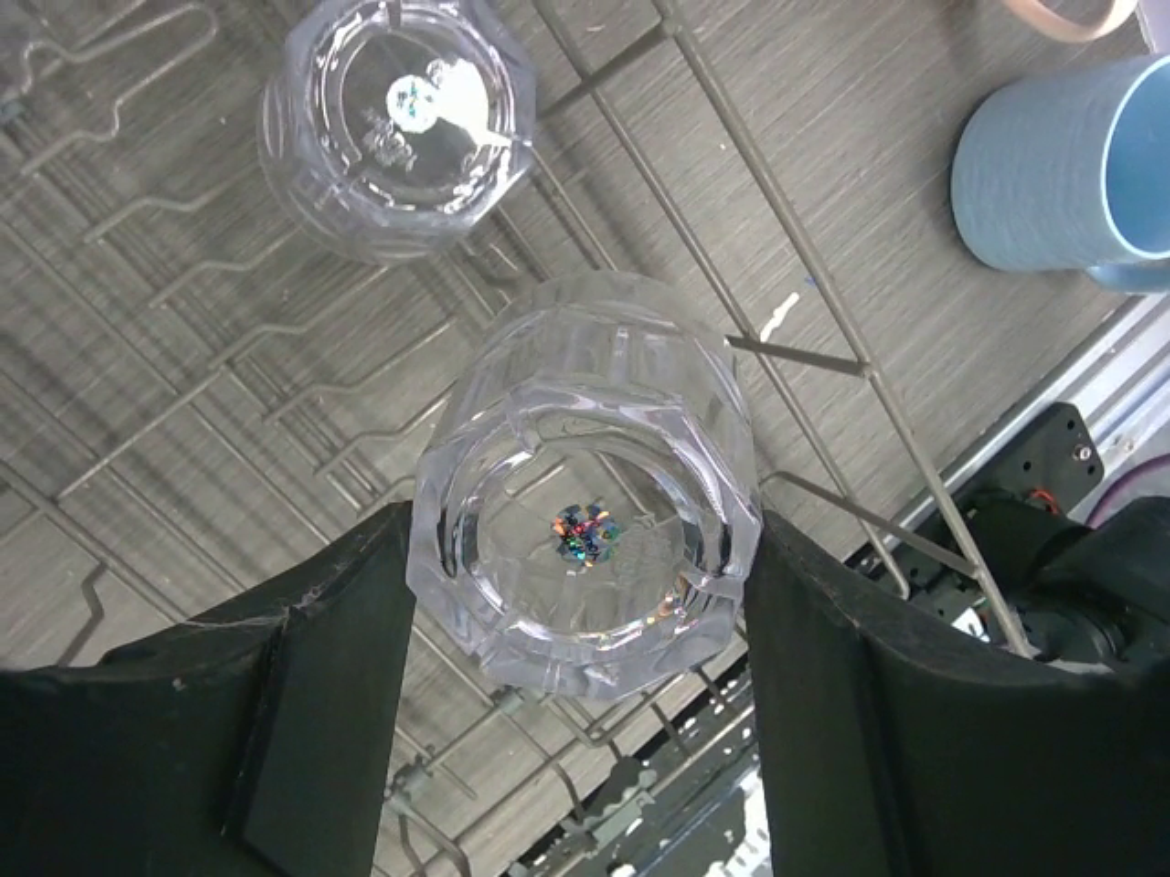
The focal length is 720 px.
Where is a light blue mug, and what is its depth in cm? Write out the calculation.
Pixel: (1063, 159)
Edge pixels: (1060, 73), (1060, 267)
Apparent size = 267 − 73 = 194 px
Physical size ≈ 9.5 cm
Depth = focal length × physical size ÷ apparent size = 720 × 9.5 ÷ 194 = 35.3 cm
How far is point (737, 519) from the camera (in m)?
0.13
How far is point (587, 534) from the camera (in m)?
0.14
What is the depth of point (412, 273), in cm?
32.2
